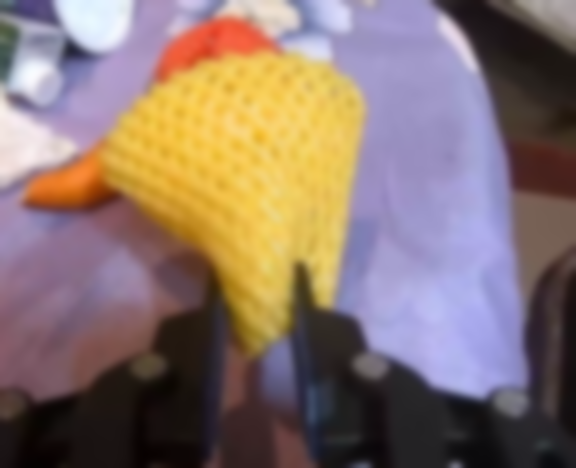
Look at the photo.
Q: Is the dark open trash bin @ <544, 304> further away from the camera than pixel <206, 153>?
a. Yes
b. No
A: a. Yes
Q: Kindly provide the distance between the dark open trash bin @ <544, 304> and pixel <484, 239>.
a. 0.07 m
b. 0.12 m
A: a. 0.07 m
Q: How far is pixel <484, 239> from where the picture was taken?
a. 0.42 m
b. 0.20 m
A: b. 0.20 m
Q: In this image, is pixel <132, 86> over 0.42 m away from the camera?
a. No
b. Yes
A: a. No
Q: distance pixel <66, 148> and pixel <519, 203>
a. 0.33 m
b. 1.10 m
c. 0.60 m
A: b. 1.10 m
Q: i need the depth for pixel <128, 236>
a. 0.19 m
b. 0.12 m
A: a. 0.19 m
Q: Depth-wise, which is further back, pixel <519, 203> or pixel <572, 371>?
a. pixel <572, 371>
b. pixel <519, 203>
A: b. pixel <519, 203>
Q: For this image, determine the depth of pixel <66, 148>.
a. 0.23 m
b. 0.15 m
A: a. 0.23 m
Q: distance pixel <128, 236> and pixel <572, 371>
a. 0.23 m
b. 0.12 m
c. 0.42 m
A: a. 0.23 m
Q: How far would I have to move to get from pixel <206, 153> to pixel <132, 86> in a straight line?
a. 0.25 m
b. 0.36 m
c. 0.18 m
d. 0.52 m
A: c. 0.18 m
